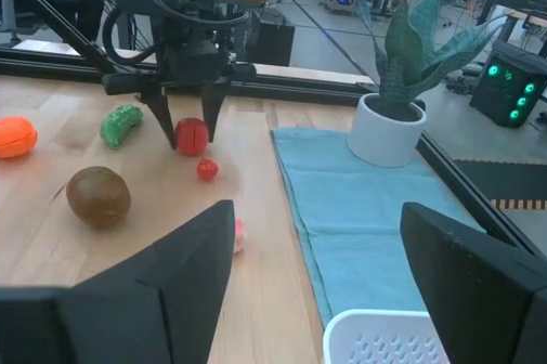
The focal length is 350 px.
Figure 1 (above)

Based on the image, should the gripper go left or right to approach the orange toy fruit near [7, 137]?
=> left
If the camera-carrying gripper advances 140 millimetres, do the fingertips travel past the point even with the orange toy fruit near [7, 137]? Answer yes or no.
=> No.
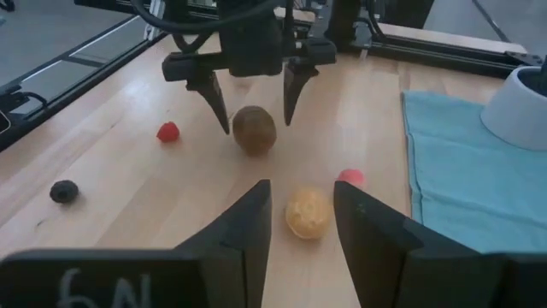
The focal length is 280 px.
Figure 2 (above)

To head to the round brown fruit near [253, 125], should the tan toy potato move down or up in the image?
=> up
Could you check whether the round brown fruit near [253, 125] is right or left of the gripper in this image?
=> left
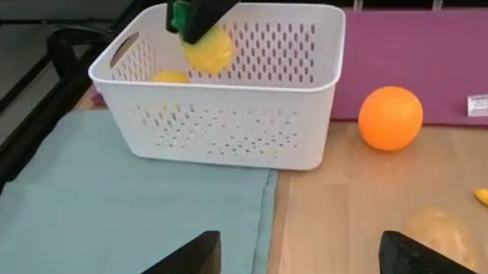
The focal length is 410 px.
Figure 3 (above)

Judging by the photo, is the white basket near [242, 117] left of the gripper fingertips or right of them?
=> left
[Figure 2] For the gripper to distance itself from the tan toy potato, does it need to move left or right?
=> left
